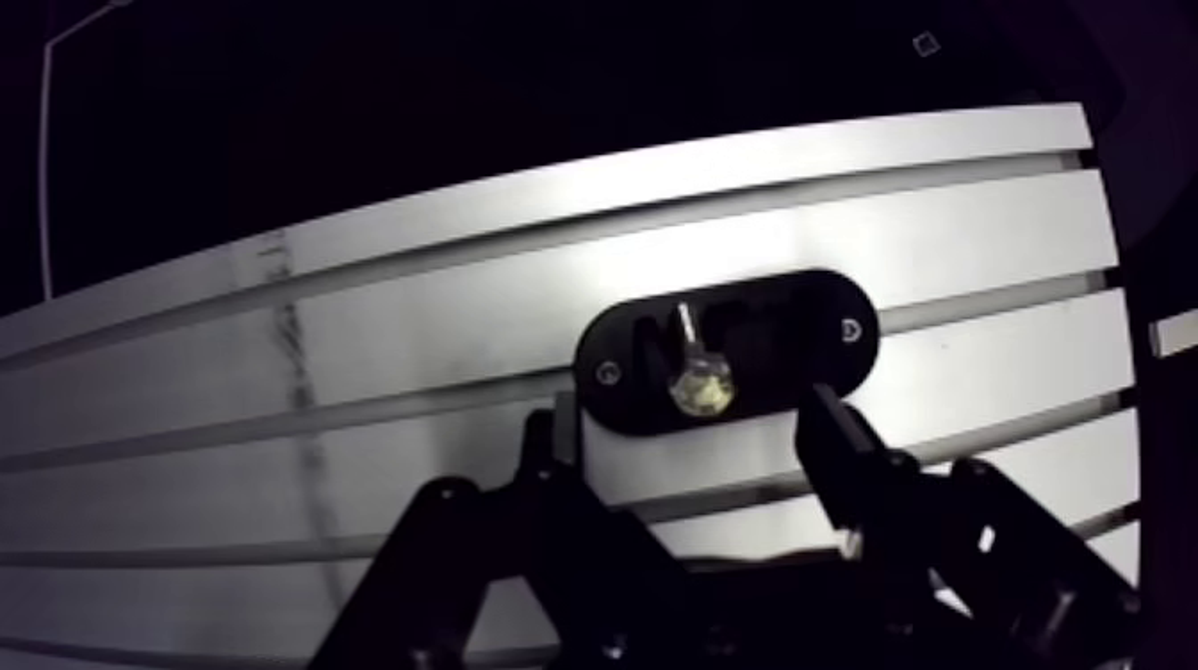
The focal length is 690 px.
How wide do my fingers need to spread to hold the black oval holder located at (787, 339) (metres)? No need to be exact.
0.05 metres.
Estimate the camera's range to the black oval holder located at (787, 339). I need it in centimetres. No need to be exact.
21 centimetres.
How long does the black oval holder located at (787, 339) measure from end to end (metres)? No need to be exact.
0.10 metres.
